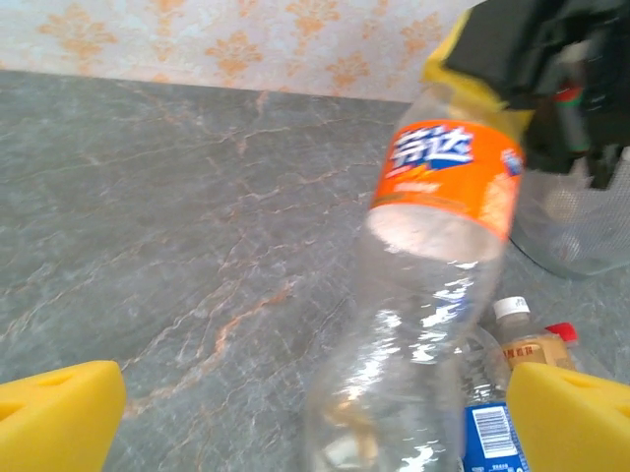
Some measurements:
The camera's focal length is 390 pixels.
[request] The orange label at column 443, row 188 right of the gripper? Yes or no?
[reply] Yes.
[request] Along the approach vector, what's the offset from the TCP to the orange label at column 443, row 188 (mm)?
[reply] Around 99 mm forward.
